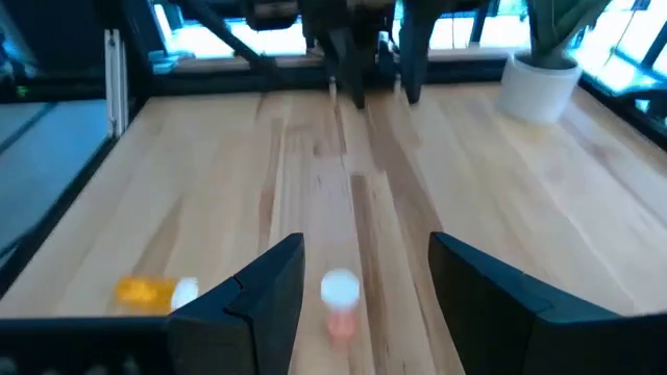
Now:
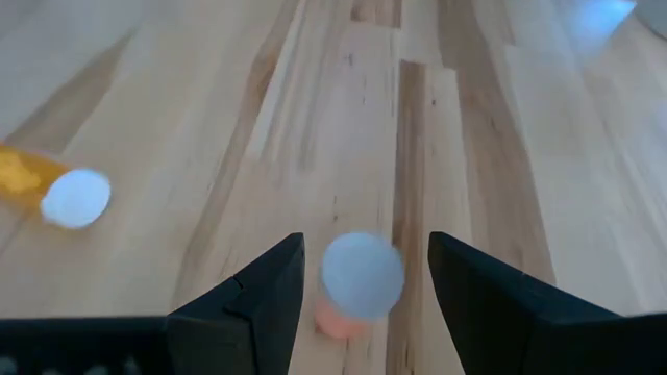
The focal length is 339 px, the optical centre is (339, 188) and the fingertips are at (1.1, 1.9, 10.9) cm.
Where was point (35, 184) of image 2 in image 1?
[155, 295]
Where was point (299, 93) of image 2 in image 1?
[292, 210]
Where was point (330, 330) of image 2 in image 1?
[334, 330]
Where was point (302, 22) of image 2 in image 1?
[284, 164]
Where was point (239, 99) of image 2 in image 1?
[256, 222]
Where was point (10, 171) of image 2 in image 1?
[142, 290]
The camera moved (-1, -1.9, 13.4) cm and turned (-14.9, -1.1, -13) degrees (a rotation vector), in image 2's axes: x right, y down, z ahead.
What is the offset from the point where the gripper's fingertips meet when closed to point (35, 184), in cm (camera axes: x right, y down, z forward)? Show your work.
In image 1: (155, 295)
Lens distortion: small
Corrected for the turn = (155, 295) rotated by (14.9, 1.1, 13) degrees = (160, 163)
Parallax in x = 160 - 35 = 125 px
Pixels from centre = 160 - 339 = -179 px
Depth = (focal length * move right - pixels from centre * move ahead) / parallax = (339 * (-1) - (-179) * 13.4) / 125 = (-339 - (-2398.6)) / 125 = 2059.6 / 125 = 16.5 cm
Right of the camera ≈ -15.0 cm
Down from the camera ≈ -0.2 cm
Offset = (right, down, depth) - fingertips = (-15.0, -0.2, 16.5) - (1.1, 1.9, 10.9) = (-16.1, -2.1, 5.6) cm
Would closing now pinch that exact spot? no
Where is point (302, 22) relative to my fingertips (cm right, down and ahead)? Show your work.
In image 1: (284, 164)
Lens distortion: small
Corrected for the turn = (284, 164) rotated by (14.9, 1.1, 13) degrees = (305, 61)
Parallax in y = 61 - 22 = 39 px
Pixels from centre = 61 - 188 = -127 px
Depth = (focal length * move down - pixels from centre * move ahead) / parallax = (339 * (-1.9) - (-127) * 13.4) / 39 = (-644.1 - (-1701.8)) / 39 = 1057.7 / 39 = 27.1 cm
Right of the camera = (x - centre x) * depth / focal length = (302 - 339) * 27.1 / 339 = -3.0 cm
Down from the camera = (y - centre y) * depth / focal length = (22 - 188) * 27.1 / 339 = -13.3 cm
Offset = (right, down, depth) - fingertips = (-3.0, -13.3, 27.1) - (1.1, 1.9, 10.9) = (-4.1, -15.2, 16.2) cm
Would closing now pinch that exact spot? no
